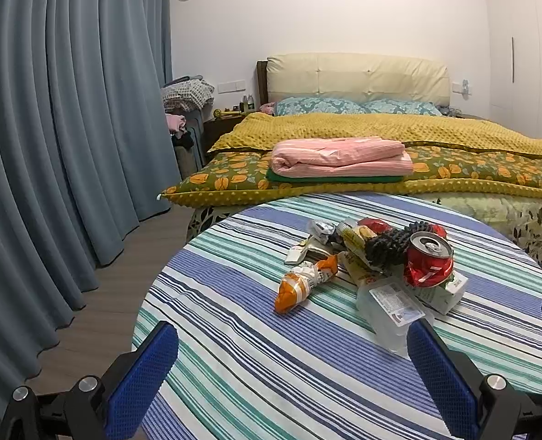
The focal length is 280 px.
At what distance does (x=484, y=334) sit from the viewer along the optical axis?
253 millimetres

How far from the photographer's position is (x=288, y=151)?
25.29 inches

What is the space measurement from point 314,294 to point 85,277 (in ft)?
4.102

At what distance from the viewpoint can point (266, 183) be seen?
66.6cm

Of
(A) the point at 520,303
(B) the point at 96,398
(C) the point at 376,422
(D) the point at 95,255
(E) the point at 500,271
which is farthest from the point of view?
(D) the point at 95,255

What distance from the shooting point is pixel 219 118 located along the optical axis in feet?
7.824

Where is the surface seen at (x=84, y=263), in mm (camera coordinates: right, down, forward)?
(-904, 183, 1128)

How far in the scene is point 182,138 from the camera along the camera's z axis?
2104 millimetres

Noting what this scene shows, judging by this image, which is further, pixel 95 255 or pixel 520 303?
pixel 95 255

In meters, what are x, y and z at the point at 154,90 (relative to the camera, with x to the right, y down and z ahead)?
(-0.817, -0.913, 1.699)

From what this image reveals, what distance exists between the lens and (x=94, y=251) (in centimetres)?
130.5

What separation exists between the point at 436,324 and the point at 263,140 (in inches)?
34.08

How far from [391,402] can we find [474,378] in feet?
0.686

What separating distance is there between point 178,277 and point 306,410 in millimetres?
290

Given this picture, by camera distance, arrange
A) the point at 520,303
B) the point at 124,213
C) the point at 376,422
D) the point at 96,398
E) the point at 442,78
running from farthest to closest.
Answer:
the point at 442,78, the point at 124,213, the point at 520,303, the point at 376,422, the point at 96,398

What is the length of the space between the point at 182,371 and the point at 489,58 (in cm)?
345.6

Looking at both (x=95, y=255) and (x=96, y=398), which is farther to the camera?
(x=95, y=255)

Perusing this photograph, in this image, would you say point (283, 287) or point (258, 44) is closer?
point (283, 287)

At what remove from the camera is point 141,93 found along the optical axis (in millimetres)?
1534

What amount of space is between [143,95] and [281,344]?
5.860 ft

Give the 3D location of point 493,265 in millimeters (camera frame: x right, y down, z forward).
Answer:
(374, 68, 361)

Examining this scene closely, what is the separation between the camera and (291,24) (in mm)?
2098

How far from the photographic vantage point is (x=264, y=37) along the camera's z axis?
218.4 cm
